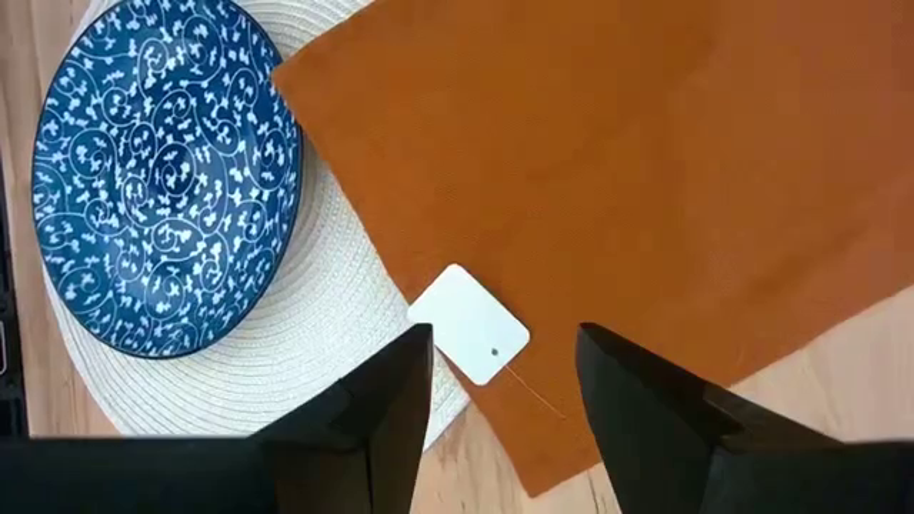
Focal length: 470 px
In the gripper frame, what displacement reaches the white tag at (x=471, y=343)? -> 0.2 inches left; 2.3 inches down; 3.7 inches forward
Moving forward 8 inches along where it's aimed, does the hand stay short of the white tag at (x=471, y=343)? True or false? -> false
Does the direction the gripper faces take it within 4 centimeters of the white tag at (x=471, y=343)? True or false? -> false
